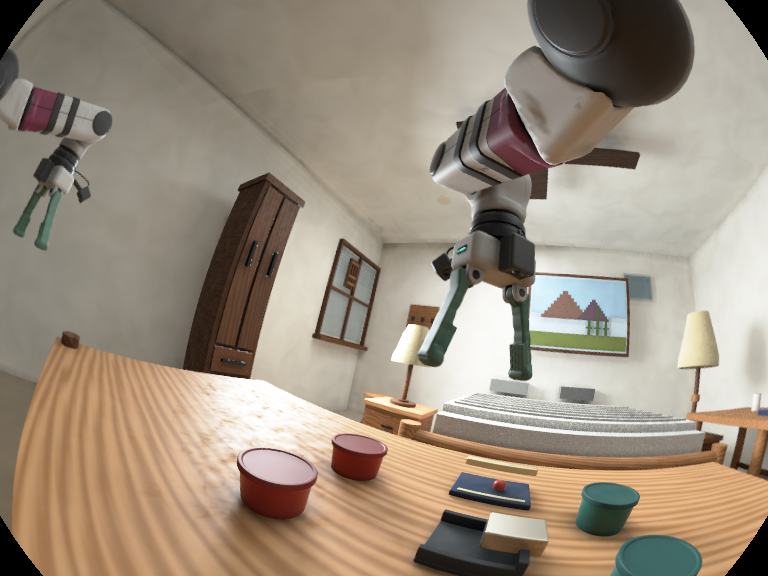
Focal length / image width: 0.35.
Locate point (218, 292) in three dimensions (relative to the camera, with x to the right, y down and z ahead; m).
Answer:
(-1.124, 0.031, 1.590)

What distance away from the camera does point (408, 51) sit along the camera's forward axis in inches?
52.09

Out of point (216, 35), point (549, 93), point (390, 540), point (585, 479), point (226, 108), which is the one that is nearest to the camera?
point (549, 93)

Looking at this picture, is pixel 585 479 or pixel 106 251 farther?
pixel 106 251

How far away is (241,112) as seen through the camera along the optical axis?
2.02 m

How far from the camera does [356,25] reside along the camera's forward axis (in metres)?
1.16

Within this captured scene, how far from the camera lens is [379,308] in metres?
4.26

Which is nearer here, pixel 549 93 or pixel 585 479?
pixel 549 93

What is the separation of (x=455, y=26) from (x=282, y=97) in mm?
1569

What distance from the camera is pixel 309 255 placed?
3.13 m

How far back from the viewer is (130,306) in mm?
1387

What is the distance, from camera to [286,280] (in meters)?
2.84

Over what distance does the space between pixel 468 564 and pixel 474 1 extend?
2096 millimetres

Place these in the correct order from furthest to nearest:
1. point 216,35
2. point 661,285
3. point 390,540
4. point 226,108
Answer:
1. point 661,285
2. point 226,108
3. point 216,35
4. point 390,540

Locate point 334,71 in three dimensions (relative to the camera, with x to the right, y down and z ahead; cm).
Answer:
(-37.9, -165.8, 157.0)

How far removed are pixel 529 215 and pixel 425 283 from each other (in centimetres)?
183.2

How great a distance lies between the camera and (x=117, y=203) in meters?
1.21

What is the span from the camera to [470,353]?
3397 mm

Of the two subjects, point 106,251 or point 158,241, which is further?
point 158,241

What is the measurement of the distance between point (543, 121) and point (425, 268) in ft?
13.29

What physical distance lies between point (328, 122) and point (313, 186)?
1.03 meters

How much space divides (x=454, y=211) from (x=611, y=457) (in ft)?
9.89

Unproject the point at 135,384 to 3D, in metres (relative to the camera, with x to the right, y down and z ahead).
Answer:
(-0.577, 0.224, 0.406)
